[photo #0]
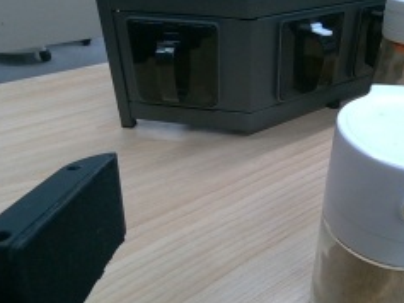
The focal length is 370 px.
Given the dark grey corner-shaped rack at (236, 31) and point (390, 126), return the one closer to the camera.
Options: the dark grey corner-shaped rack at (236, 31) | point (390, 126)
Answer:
point (390, 126)
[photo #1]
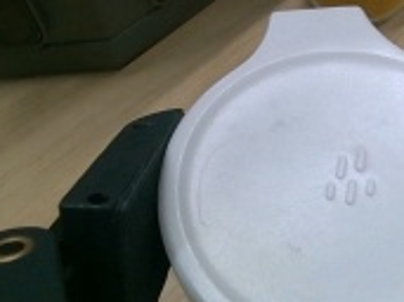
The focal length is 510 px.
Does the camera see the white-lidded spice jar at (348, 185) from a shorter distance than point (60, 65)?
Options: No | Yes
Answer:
Yes
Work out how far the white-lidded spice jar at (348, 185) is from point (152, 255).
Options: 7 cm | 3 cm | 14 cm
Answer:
3 cm
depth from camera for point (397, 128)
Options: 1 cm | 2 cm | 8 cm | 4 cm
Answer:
8 cm
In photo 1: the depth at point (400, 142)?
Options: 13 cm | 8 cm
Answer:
8 cm
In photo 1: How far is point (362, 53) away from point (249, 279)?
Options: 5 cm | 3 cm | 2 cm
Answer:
5 cm
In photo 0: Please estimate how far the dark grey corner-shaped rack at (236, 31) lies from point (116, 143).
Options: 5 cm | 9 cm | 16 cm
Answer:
16 cm
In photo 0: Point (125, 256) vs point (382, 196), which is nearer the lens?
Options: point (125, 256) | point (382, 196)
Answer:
point (382, 196)
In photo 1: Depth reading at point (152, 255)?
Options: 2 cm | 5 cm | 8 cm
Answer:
8 cm
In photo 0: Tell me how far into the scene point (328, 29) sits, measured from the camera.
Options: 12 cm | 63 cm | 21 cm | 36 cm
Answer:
36 cm
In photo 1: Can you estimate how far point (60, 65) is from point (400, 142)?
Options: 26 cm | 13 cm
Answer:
26 cm
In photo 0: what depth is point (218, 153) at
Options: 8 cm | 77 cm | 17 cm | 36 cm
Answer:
36 cm
